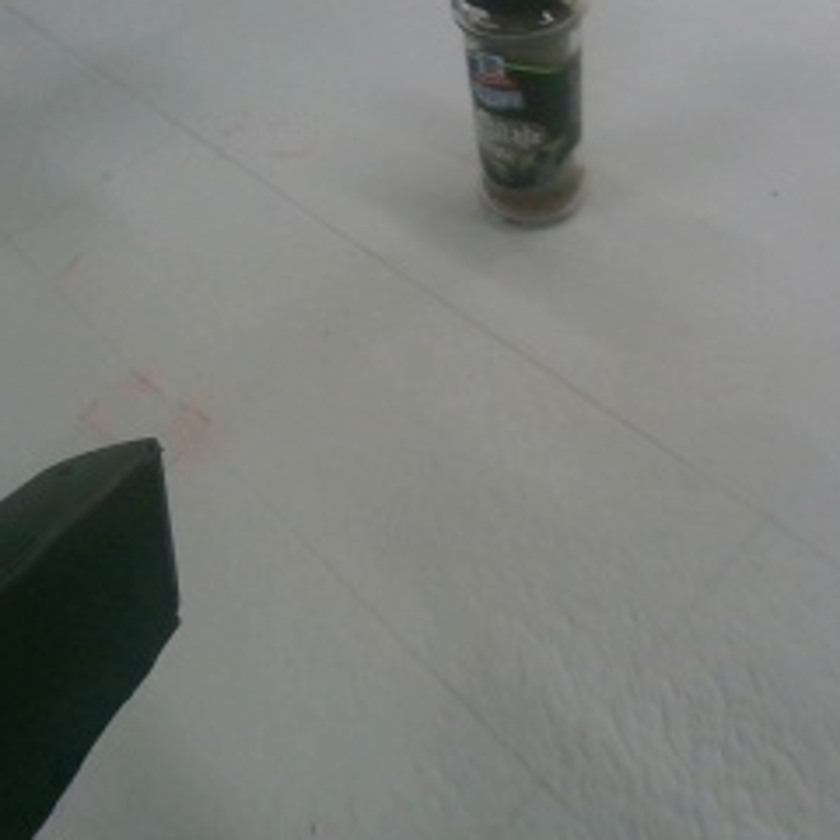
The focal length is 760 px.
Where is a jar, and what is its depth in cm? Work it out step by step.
Pixel: (523, 117)
Edges: (474, 113), (579, 113)
Size in the image = 579 - 474 = 105 px
Real size: about 3.5 cm
Distance from the camera = focal length * real size / size in the image = 760 * 3.5 / 105 = 25.3 cm
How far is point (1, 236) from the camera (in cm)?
32.3
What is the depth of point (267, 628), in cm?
20.8
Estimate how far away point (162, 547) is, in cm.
8.5
